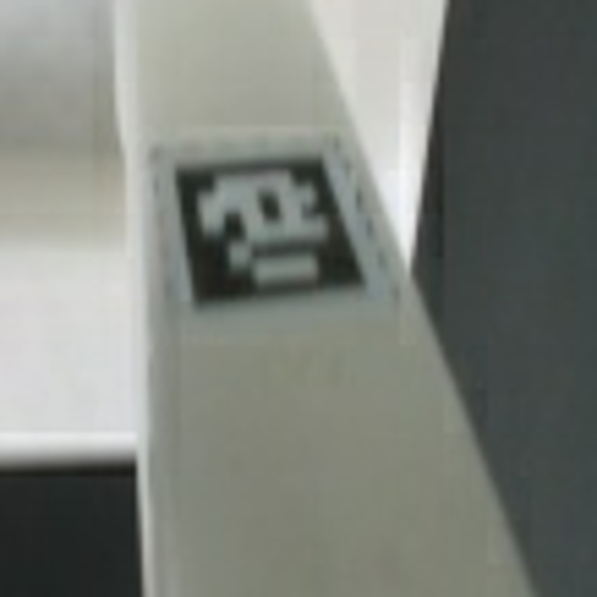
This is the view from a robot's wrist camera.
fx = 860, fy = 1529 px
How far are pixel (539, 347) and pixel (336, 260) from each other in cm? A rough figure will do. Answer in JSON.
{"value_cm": 14}
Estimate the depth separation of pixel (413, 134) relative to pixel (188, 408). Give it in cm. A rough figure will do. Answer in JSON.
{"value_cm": 9}
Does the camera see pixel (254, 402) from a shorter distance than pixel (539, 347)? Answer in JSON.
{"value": true}
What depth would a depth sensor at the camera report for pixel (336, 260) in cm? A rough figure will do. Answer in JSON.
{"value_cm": 10}
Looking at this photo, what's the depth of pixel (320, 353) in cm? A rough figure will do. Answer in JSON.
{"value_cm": 9}
